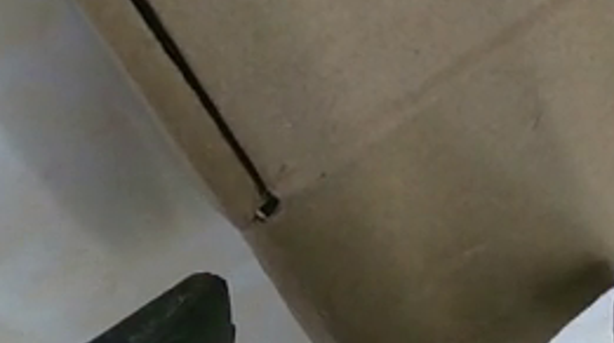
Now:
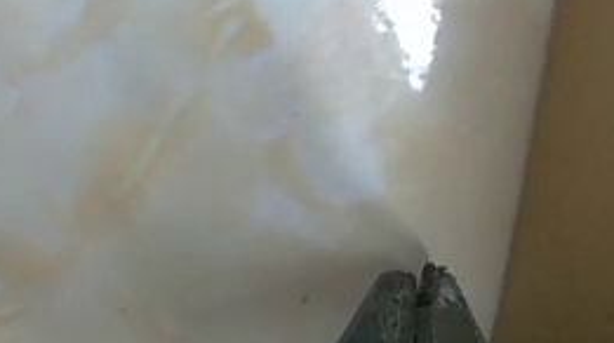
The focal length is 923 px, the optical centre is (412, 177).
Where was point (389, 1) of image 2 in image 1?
out of view
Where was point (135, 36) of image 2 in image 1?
out of view
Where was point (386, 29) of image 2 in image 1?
out of view
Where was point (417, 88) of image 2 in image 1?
out of view
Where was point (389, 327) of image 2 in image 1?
on the gripper
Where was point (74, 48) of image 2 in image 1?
out of view
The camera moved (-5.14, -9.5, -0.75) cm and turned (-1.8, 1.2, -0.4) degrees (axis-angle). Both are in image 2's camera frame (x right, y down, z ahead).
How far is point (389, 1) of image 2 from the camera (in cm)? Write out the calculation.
Same point in image 1: out of view, so can't triangulate
Depth by eye: about 14.5 cm
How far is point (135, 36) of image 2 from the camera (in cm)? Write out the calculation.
Same point in image 1: out of view, so can't triangulate
Depth by eye: about 13.1 cm
